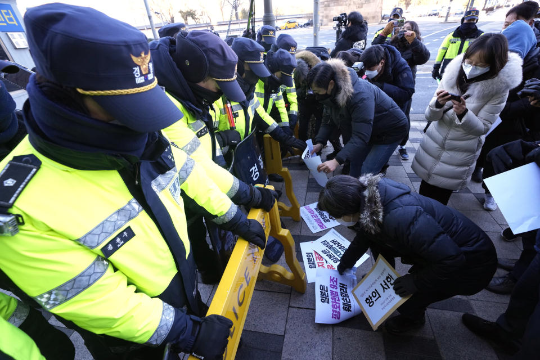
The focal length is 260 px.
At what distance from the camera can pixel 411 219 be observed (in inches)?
58.4

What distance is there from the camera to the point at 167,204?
42.9 inches

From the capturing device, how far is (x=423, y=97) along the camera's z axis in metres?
7.44

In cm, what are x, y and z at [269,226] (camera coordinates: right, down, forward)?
(-1, 36, 200)

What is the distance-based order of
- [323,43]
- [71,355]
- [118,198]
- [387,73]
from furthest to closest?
[323,43]
[387,73]
[71,355]
[118,198]

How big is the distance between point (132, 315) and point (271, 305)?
5.31ft

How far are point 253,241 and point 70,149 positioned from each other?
1.06 meters

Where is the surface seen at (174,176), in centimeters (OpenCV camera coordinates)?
(-43, -1, 118)

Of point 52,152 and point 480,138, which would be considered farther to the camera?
point 480,138

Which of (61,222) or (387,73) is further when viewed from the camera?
(387,73)

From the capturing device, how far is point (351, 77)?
2408 mm

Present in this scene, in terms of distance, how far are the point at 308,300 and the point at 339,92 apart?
6.19ft

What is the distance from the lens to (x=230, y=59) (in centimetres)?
169

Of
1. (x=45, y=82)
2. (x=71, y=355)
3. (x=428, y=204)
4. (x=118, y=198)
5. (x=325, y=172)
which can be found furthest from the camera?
(x=325, y=172)

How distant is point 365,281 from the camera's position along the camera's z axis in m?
2.01

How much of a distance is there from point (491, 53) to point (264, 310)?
2.73 meters

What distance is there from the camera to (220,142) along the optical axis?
2273mm

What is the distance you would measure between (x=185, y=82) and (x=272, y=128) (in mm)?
1583

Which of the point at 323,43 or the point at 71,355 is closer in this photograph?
the point at 71,355

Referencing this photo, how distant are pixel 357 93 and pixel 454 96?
75 centimetres

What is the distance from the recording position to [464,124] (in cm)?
217

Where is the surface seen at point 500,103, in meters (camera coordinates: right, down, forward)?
(1.86, -0.61, 2.12)

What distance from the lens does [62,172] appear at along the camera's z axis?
82cm
